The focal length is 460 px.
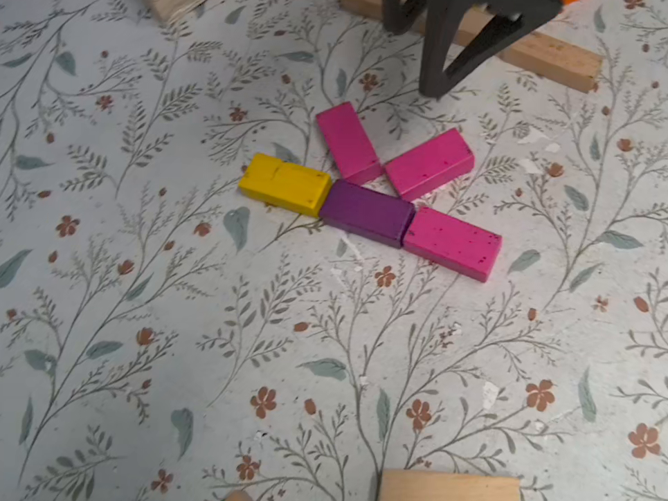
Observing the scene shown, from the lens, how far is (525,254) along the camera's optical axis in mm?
292

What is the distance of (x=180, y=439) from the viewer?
0.301 meters

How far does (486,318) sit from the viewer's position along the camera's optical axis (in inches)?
11.08

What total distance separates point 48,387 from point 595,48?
452mm

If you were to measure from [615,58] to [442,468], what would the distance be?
32.1cm

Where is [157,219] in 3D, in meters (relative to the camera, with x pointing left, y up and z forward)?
(0.120, 0.019, 0.377)

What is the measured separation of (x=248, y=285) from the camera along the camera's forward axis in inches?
13.19

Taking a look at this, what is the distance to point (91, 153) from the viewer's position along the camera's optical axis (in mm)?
418

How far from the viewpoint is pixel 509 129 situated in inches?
13.25

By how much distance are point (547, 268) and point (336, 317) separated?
142 mm

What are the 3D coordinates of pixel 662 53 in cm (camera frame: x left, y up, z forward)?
(-26.2, 15.0, 33.2)

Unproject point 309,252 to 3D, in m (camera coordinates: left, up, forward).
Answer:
(0.013, -0.002, 0.335)

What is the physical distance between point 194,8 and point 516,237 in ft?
1.148

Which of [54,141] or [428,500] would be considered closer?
[428,500]

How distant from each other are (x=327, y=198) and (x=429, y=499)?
19.3 cm

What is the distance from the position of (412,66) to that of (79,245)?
27.6cm

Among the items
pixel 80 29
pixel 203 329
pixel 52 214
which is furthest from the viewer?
pixel 80 29

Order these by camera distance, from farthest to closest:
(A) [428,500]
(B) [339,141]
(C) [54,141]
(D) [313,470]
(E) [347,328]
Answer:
(C) [54,141], (B) [339,141], (E) [347,328], (D) [313,470], (A) [428,500]

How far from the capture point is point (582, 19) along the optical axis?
0.365 m

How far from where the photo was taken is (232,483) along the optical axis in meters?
0.282

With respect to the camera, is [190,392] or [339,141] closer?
[190,392]

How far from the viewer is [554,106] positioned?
1.103ft

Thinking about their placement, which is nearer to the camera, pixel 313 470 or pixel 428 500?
pixel 428 500
